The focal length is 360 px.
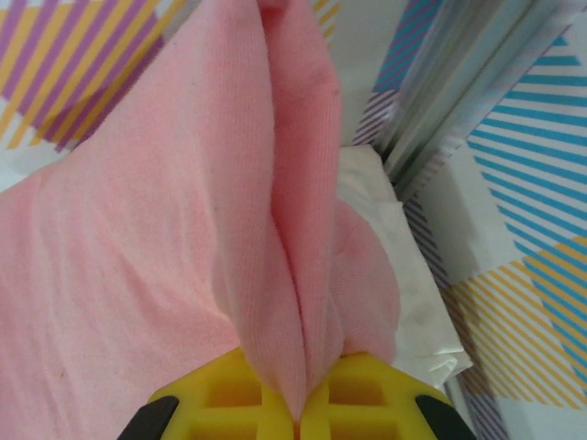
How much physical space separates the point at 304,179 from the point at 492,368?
0.271 m

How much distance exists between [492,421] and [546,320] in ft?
0.376

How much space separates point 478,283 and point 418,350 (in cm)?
7.7

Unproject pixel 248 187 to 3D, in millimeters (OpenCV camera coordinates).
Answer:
(-7, -6, 65)

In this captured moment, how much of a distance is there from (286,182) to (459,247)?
24.7 cm

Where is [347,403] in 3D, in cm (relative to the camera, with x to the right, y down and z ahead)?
(1.2, 3.7, 7.2)

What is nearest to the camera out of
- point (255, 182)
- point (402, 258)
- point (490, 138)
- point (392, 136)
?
point (255, 182)

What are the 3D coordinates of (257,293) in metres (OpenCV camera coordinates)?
(-0.006, 0.013, 0.065)

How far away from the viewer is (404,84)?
0.244 m

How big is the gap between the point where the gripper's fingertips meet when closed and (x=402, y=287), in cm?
17.0

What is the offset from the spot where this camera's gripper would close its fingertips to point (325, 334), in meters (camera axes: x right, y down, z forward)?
(0.005, -0.013, -0.023)

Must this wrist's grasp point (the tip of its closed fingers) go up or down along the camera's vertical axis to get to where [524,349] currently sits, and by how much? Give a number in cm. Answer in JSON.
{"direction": "down", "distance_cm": 4.8}

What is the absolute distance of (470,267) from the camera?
0.268m

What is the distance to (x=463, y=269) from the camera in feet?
0.910

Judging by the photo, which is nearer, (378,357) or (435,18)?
(378,357)

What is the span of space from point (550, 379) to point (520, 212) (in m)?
0.102

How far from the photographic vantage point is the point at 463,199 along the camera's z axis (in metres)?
0.262

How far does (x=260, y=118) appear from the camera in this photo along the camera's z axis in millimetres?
67

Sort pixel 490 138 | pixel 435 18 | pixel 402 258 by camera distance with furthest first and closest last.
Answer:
pixel 402 258, pixel 490 138, pixel 435 18

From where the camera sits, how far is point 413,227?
1.115 ft

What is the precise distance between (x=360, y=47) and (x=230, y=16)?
162mm

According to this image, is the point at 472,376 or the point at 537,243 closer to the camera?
the point at 537,243

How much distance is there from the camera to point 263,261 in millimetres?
66

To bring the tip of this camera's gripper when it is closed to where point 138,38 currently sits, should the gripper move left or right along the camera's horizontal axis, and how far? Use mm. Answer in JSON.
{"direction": "left", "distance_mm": 73}

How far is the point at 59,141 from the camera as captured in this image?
22.0 cm

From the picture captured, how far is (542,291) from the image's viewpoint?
0.208 meters

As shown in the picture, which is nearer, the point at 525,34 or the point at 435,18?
the point at 525,34
